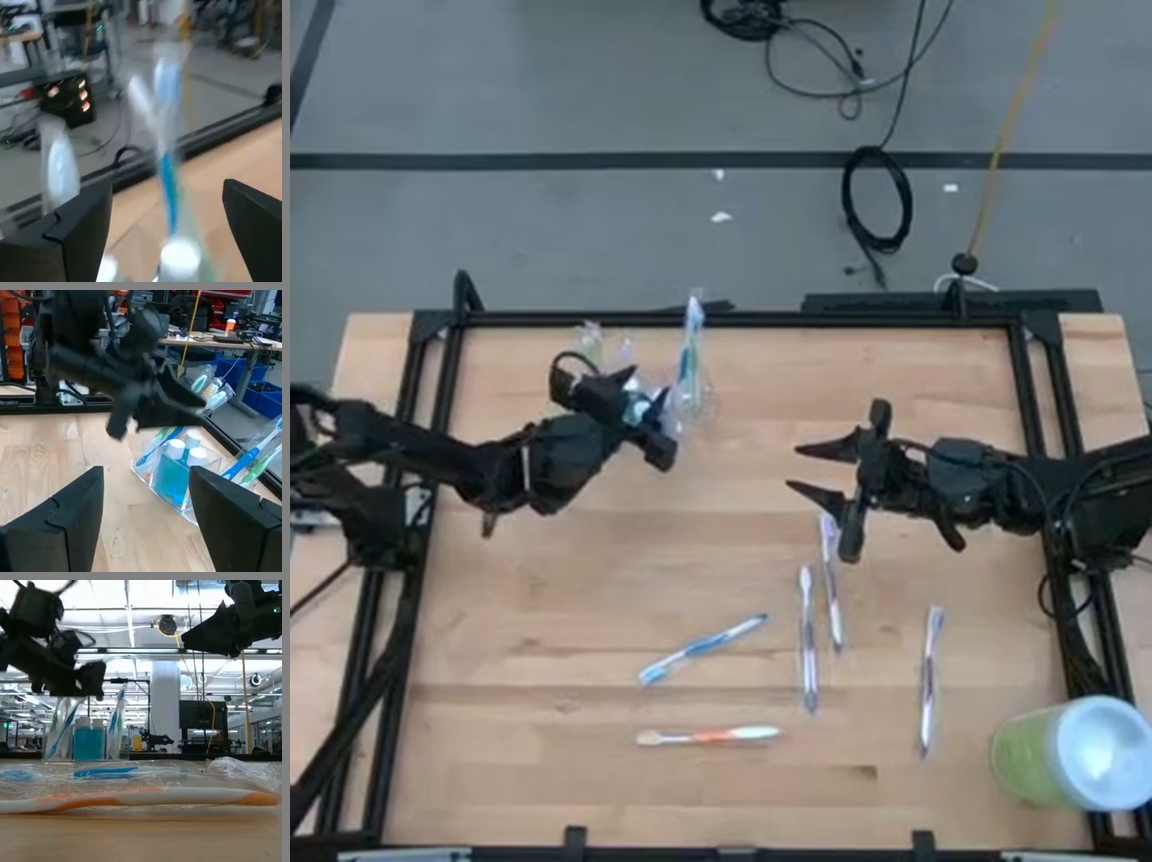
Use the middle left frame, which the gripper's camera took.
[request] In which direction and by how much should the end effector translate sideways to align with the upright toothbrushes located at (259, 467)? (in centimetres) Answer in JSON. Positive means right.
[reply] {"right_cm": 16.2}
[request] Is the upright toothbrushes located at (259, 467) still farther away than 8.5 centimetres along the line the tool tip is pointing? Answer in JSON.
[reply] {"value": true}
